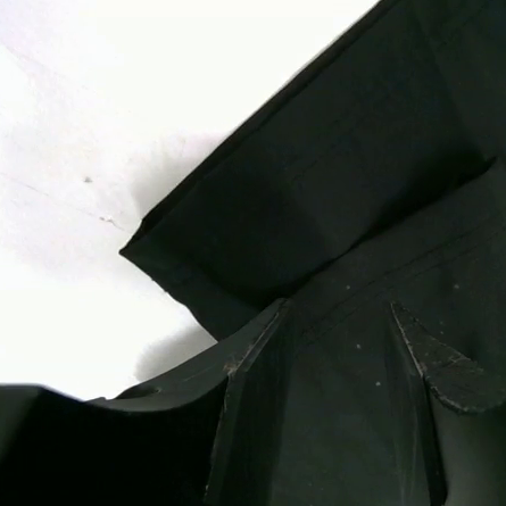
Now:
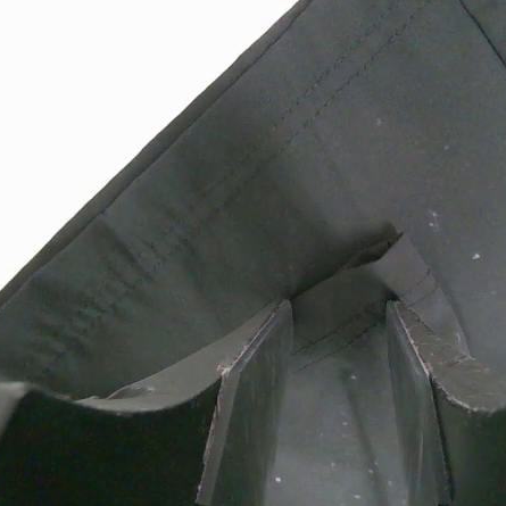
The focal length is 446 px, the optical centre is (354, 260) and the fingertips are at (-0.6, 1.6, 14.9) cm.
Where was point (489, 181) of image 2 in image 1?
out of view
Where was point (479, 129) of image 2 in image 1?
out of view
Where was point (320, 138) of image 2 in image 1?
[438, 72]
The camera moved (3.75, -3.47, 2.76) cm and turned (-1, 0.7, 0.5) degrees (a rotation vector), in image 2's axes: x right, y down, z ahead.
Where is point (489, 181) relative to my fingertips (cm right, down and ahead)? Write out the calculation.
Same point in image 1: out of view, so can't triangulate
Depth by eye: about 14.3 cm
Right of the camera = (x - centre x) * depth / focal length = (489 - 354) * 14.3 / 446 = 4.3 cm
Down from the camera = (y - centre y) * depth / focal length = (181 - 260) * 14.3 / 446 = -2.5 cm
Offset = (right, down, depth) - fingertips = (4.3, -2.5, 14.3) - (-0.6, 1.6, 14.9) = (4.9, -4.1, -0.6) cm
If I closed now, would that point be between the fingertips? no
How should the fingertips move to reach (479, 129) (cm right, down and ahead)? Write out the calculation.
Same point in image 1: out of view, so can't triangulate
Depth by eye: about 13.6 cm
Right of the camera = (x - centre x) * depth / focal length = (479 - 354) * 13.6 / 446 = 3.8 cm
Down from the camera = (y - centre y) * depth / focal length = (129 - 260) * 13.6 / 446 = -4.0 cm
Offset = (right, down, depth) - fingertips = (3.8, -4.0, 13.6) - (-0.6, 1.6, 14.9) = (4.4, -5.6, -1.3) cm
If I closed now, would that point be between the fingertips? no
